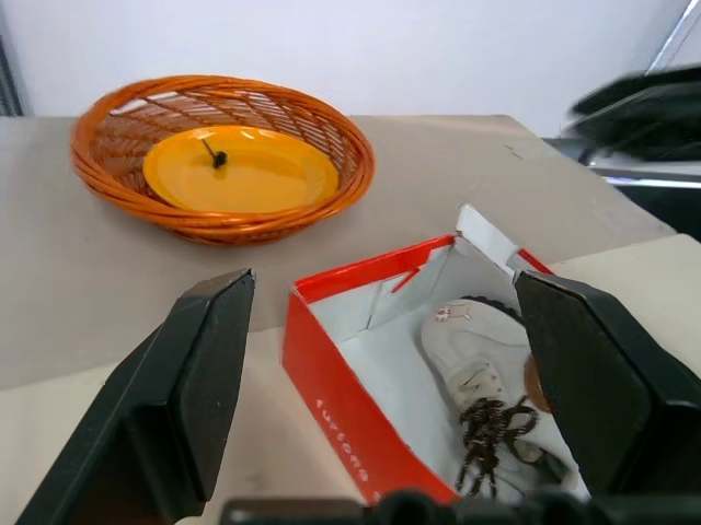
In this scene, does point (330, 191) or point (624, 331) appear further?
point (330, 191)

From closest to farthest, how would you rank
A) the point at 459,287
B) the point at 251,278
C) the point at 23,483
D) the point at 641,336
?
1. the point at 641,336
2. the point at 251,278
3. the point at 23,483
4. the point at 459,287

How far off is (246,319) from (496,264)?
24.6 cm

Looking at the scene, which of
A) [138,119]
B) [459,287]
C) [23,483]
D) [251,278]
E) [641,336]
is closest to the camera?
[641,336]

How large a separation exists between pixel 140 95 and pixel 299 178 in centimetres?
17.8

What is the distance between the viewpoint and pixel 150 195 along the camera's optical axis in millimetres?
382

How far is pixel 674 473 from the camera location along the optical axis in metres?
0.062

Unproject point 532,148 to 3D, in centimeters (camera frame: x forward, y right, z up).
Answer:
(74.4, 32.3, 20.6)

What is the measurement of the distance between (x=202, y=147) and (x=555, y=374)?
1.454ft

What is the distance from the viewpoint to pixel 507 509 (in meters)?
0.050

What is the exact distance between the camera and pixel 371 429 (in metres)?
0.223

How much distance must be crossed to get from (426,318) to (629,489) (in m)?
0.286

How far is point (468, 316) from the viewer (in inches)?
12.05

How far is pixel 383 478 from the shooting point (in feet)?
0.744

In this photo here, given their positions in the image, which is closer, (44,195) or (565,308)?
(565,308)

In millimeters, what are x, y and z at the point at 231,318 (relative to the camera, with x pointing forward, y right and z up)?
(85, -23, -10)

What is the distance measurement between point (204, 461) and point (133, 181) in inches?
14.70

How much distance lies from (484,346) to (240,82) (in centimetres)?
38.4

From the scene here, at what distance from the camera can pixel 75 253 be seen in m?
0.344

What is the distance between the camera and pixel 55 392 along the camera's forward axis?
0.262 m

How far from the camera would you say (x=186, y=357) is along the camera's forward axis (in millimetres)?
65

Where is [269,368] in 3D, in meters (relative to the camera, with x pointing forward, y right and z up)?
(0.300, -0.053, -0.071)

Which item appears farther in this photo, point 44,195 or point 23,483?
point 44,195
